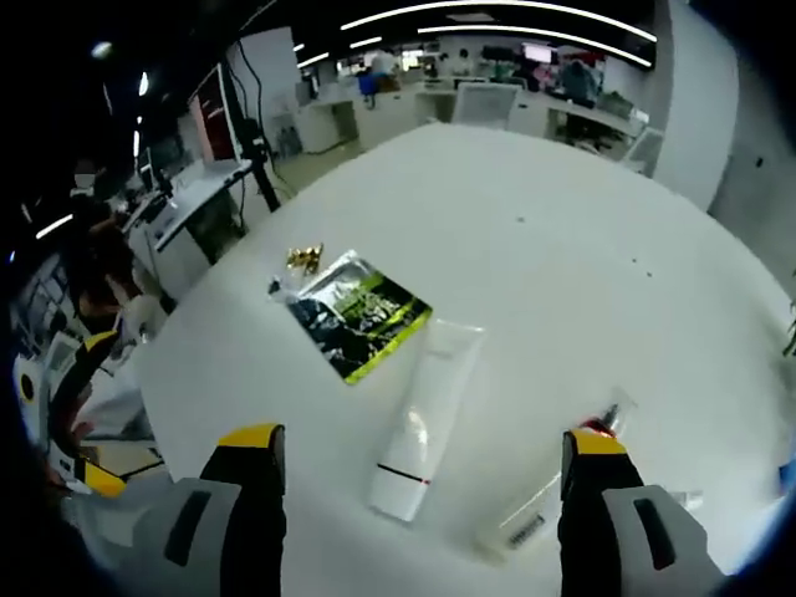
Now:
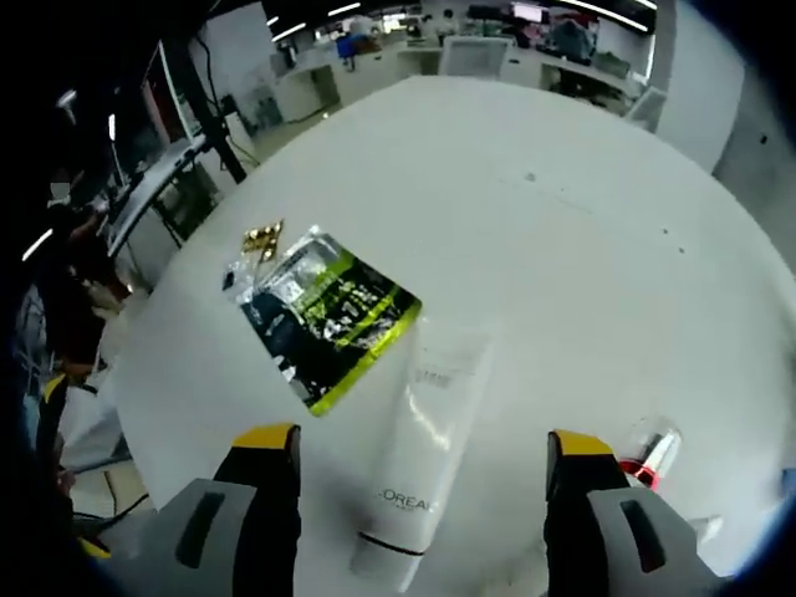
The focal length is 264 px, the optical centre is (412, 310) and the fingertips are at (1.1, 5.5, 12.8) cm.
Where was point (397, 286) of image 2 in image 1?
[415, 298]
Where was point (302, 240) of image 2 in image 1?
[341, 261]
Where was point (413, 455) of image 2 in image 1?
[422, 409]
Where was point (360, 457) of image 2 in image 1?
[380, 414]
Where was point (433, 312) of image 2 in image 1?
[440, 317]
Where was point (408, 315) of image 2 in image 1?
[422, 317]
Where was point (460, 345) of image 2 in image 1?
[461, 336]
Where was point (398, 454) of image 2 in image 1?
[411, 409]
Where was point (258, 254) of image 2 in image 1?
[301, 269]
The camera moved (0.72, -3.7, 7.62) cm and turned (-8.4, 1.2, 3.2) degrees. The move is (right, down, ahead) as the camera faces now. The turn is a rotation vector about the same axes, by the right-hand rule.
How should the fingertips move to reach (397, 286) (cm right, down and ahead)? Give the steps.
Match in image 1: (415, 298)
Lens distortion: small
Corrected for the turn = (415, 298) rotated by (8.4, -1.2, -3.2) degrees = (408, 259)
Parallax in y = 259 - 286 = -27 px
Pixels from centre = 259 - 310 = -51 px
Depth = (focal length × move down - pixels from centre × move ahead) / parallax = (264 × (-3.7) - (-51) × 7.62) / (-27) = (-976.8 - (-388.62)) / (-27) = -588.18 / (-27) = 21.8 cm
Right of the camera = (x - centre x) × depth / focal length = (397 - 412) × 21.8 / 264 = -1.2 cm
Down from the camera = (y - centre y) × depth / focal length = (286 - 310) × 21.8 / 264 = -2.0 cm
Offset = (right, down, depth) - fingertips = (-1.2, -2.0, 21.8) - (1.1, 5.5, 12.8) = (-2.3, -7.5, 9.0) cm
Is that point where the fingertips would close? no
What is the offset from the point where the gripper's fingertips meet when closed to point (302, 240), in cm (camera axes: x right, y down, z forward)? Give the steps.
Match in image 1: (341, 261)
Lens distortion: too large to triangulate
Depth ≈ 26.2 cm
Right of the camera ≈ -12.0 cm
Down from the camera ≈ -7.6 cm
Offset = (right, down, depth) - fingertips = (-12.0, -7.6, 26.2) - (1.1, 5.5, 12.8) = (-13.1, -13.1, 13.4) cm
Is that point where the fingertips would close? no
